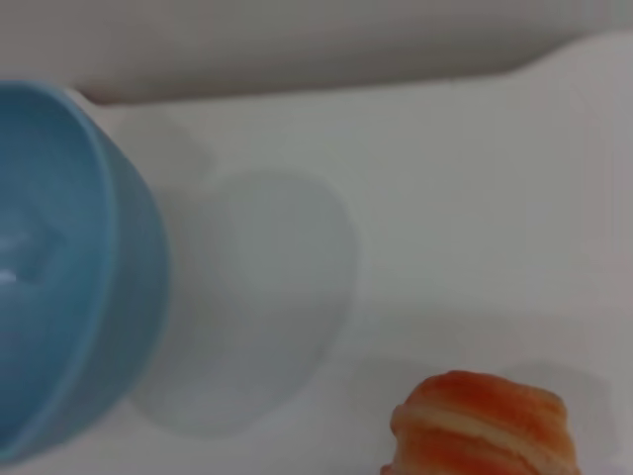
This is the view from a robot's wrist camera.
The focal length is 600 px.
Input: Let me know the depth of the spot at pixel <363, 176>.
[A] 36.0cm
[B] 73.2cm
Output: [A]
Input: Find the distance between the spot at pixel <283, 247> and the camera.
[A] 20.0cm
[B] 35.5cm
Output: [B]
Input: Give me the range from the camera to the spot at pixel <535, 23>.
[A] 66.5cm
[B] 35.0cm
Output: [B]
Input: At what distance from the camera does the spot at pixel <264, 53> appear?
[A] 88.7cm
[B] 42.1cm
Output: [B]
